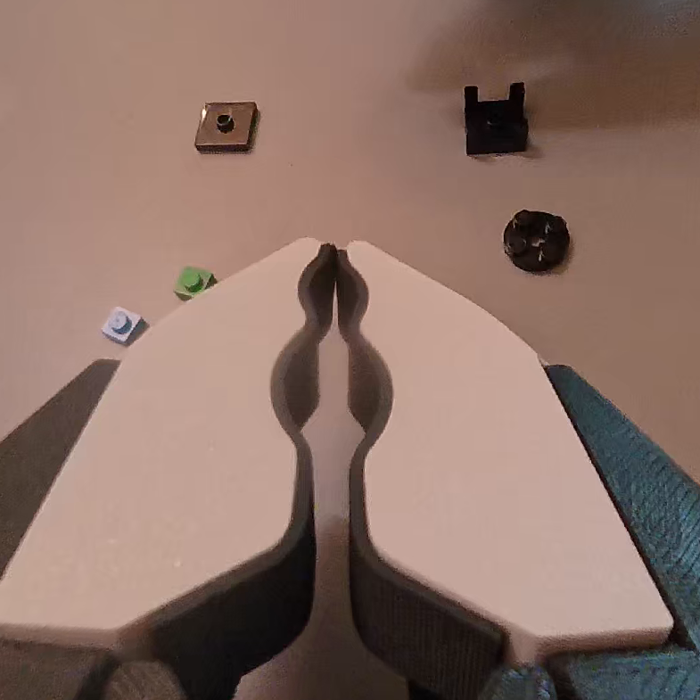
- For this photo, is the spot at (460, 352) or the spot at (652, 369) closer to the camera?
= spot at (460, 352)
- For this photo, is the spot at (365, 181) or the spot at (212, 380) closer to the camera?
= spot at (212, 380)
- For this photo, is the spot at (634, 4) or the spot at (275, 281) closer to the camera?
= spot at (275, 281)
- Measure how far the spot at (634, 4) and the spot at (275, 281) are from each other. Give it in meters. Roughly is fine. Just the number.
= 0.16
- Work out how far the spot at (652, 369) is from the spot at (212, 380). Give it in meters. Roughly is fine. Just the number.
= 0.11
